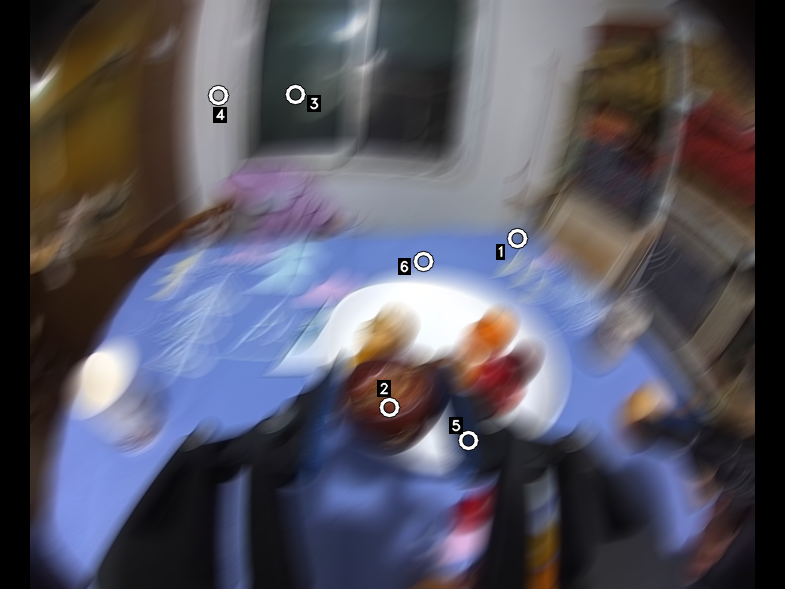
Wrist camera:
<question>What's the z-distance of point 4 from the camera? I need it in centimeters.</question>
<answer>Roughly 80.9 cm</answer>
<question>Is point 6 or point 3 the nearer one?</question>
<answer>Point 6</answer>
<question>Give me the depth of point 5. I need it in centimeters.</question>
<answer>Roughly 7.1 cm</answer>
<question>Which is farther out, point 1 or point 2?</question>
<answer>Point 1</answer>
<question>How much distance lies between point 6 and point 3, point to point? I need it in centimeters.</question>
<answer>Roughly 119.4 cm</answer>
